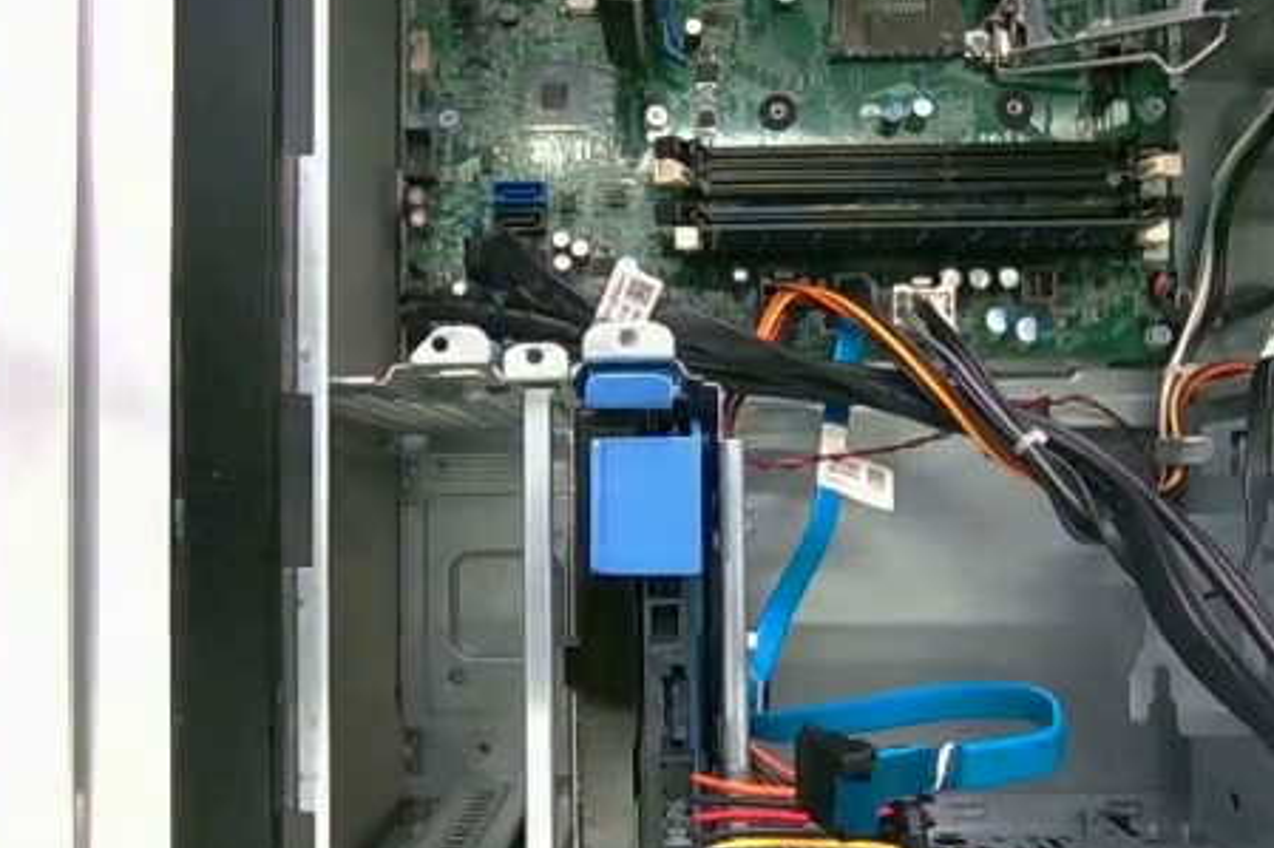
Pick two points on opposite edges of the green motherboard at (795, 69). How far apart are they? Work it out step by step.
Real size ≈ 23.7 cm
Edges: (407, 69), (1159, 69)
Size in pixels = 1159 − 407 = 752 px
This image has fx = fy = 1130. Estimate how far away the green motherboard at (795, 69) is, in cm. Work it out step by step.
Depth = focal length × real size / size in pixels = 1130 × 23.7 / 752 = 35.6 cm
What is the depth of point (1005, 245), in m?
0.344
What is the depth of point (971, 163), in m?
0.350
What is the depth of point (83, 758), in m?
0.374
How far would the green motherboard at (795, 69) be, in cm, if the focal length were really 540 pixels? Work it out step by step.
Depth = focal length × real size / size in pixels = 540 × 23.7 / 752 = 17.0 cm
